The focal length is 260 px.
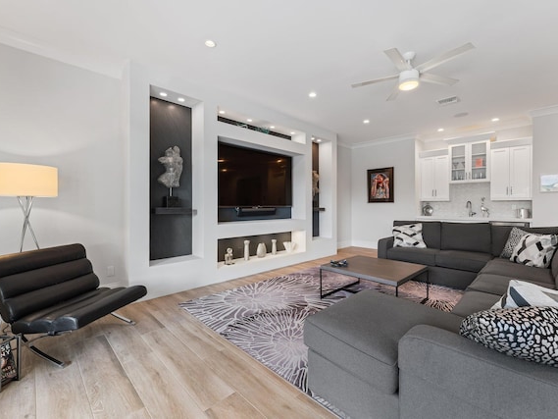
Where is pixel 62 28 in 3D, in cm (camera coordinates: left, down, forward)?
(206, -171, 251)

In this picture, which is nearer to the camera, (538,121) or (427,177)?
(538,121)

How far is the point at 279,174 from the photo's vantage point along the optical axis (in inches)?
201

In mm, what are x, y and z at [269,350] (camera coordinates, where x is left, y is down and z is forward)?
(75, 1128, 2071)

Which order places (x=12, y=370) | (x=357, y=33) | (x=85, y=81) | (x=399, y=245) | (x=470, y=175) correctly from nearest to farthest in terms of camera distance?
(x=12, y=370) → (x=357, y=33) → (x=85, y=81) → (x=399, y=245) → (x=470, y=175)

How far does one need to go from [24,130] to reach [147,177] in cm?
121

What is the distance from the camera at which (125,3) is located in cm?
217

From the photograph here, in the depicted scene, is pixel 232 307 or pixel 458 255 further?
pixel 458 255

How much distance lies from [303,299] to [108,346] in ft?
6.36

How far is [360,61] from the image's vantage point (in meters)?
2.96

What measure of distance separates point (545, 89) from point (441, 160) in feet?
7.31

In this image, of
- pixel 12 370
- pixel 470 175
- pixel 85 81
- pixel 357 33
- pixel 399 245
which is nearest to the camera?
pixel 12 370

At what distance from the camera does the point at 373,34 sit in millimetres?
2498

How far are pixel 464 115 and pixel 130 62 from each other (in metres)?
5.42

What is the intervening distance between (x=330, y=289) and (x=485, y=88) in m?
3.59

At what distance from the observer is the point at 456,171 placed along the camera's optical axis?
559 cm

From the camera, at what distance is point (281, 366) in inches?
73.7

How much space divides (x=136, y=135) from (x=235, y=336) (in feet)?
8.20

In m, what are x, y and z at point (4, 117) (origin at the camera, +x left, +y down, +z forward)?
(2.71, -0.91, 2.62)

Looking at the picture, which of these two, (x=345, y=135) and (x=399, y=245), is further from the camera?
(x=345, y=135)

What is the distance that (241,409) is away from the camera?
149 centimetres

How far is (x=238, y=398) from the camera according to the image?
158 cm

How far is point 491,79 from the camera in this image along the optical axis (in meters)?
3.38
